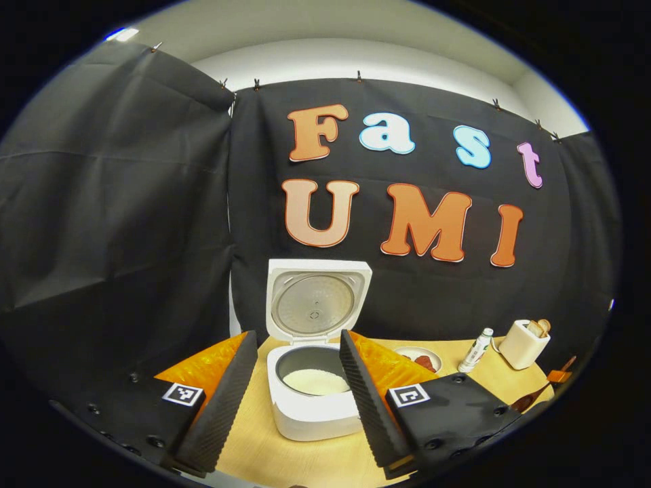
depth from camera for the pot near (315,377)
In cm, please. roughly 49.3 centimeters
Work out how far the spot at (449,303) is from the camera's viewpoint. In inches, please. roughly 30.9 inches
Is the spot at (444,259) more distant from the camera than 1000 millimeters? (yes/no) no
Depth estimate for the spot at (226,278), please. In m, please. roughly 0.936 meters
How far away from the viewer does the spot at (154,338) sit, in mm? roughly 501 millimeters
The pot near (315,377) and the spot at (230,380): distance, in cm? roughly 53.6 centimeters
